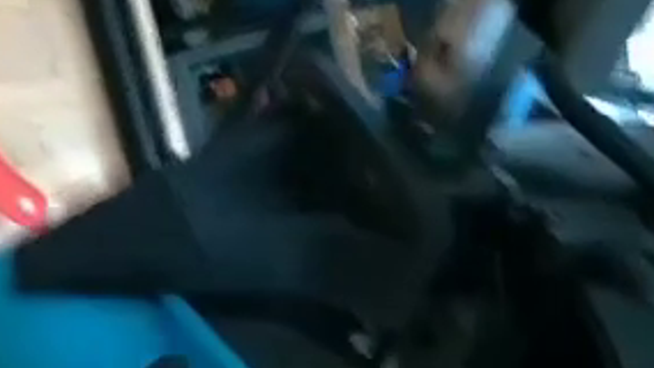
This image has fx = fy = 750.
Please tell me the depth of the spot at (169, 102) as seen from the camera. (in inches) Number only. 26.4
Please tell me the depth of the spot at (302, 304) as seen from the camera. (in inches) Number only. 6.3
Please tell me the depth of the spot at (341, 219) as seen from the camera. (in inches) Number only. 5.9
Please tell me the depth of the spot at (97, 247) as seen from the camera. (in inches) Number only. 5.5
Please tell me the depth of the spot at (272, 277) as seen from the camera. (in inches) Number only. 5.8
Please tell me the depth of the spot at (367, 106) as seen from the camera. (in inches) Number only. 6.1
